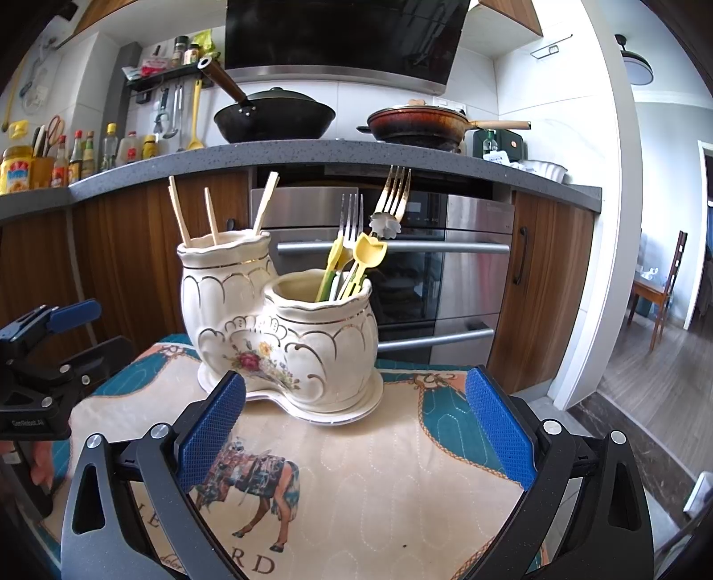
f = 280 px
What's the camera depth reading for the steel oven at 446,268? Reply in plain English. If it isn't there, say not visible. Looking through the camera, the steel oven at 446,268 is about 23.1 inches away.
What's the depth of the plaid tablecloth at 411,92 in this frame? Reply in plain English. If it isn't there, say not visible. not visible
